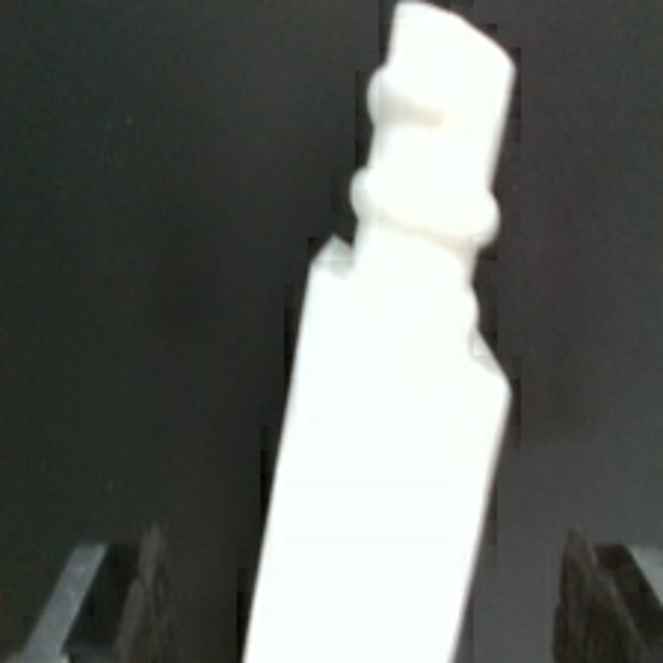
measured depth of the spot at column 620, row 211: 93 mm
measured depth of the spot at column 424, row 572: 70 mm
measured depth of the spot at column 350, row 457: 69 mm
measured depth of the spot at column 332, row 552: 71 mm
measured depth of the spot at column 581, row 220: 93 mm
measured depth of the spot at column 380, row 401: 68 mm
